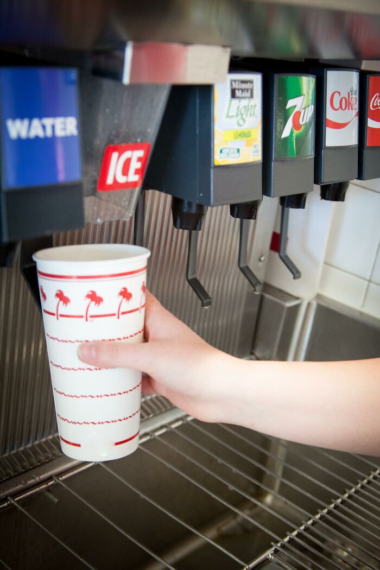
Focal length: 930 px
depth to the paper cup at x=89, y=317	80.8 centimeters
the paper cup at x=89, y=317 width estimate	8.5 centimeters
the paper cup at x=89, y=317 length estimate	19.3 centimeters
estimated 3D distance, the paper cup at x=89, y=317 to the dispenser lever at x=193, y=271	18.8 centimeters
